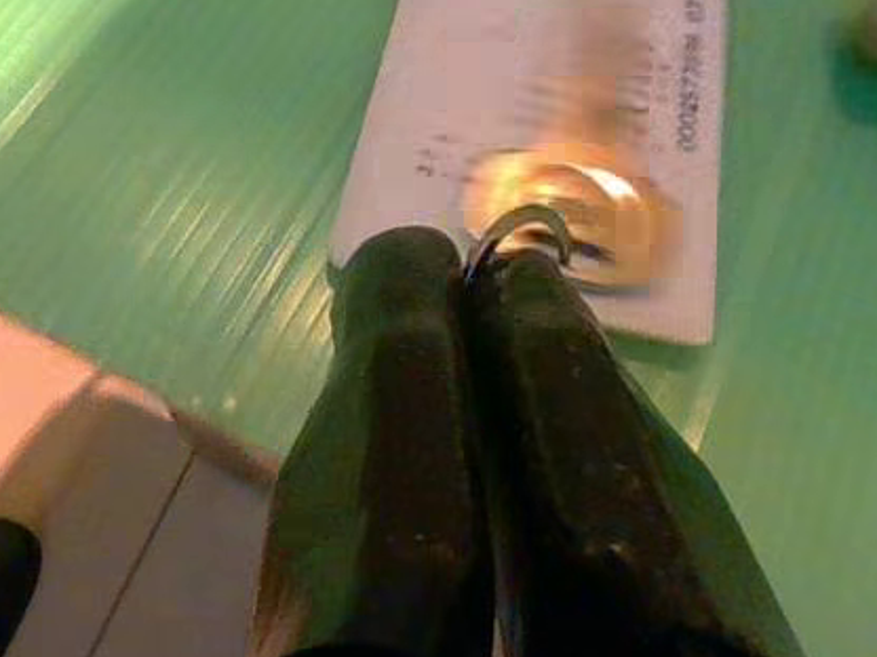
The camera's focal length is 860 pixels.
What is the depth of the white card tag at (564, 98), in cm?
12.0
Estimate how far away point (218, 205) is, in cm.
12.1
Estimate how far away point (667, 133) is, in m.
0.12
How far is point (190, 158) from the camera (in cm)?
12.4
